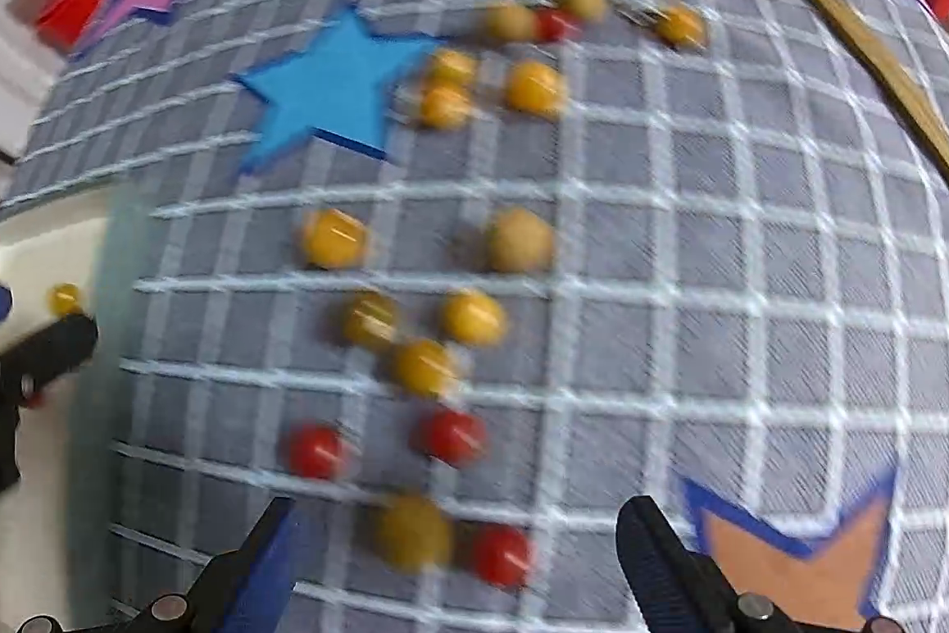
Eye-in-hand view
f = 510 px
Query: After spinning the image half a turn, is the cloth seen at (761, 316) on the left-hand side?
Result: yes
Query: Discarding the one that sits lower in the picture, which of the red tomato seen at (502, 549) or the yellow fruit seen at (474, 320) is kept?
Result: the yellow fruit
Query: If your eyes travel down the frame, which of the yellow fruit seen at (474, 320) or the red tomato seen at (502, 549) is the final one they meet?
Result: the red tomato
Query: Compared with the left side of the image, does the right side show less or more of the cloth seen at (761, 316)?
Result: more
